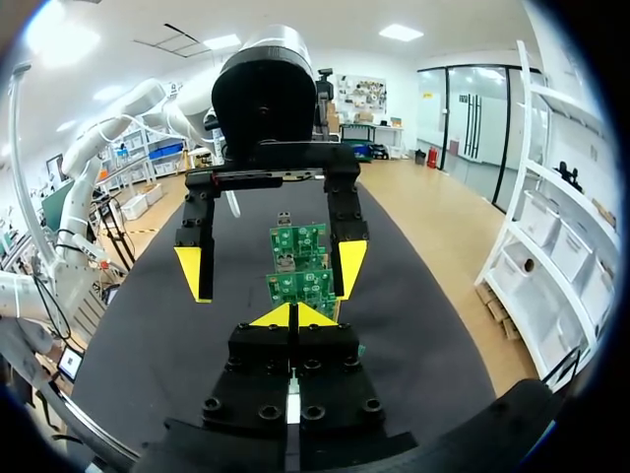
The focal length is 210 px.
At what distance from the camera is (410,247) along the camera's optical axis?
41.8cm

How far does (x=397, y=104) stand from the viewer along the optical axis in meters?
3.733

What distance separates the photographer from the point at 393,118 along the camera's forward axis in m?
3.868

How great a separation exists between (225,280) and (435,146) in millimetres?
4905

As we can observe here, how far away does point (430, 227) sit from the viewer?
1819 mm

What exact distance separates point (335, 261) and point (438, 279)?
4.969 ft

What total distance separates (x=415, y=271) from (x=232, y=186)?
0.357 m

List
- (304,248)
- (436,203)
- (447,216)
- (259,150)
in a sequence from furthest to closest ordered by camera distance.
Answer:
1. (436,203)
2. (447,216)
3. (304,248)
4. (259,150)

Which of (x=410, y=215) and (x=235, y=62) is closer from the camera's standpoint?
(x=235, y=62)

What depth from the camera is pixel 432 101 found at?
128.81 inches

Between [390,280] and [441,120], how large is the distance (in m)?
4.681

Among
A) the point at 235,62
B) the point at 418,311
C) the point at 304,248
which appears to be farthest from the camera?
the point at 418,311

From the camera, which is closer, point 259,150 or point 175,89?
point 259,150

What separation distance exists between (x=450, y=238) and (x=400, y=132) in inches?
136.73

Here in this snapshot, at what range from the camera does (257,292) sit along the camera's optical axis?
345 millimetres

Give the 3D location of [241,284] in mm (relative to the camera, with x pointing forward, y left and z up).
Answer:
(362, 111, -98)

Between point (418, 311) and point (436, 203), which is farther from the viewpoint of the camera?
point (436, 203)

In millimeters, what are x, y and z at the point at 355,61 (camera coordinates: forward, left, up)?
(3211, -1122, 3560)

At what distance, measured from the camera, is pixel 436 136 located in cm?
352.9

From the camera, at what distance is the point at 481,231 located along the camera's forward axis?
5.540ft

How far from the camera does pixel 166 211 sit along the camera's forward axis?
2437 millimetres

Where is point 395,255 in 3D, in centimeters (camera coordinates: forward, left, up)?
(40.2, -19.3, -5.3)

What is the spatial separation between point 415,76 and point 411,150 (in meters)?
1.917
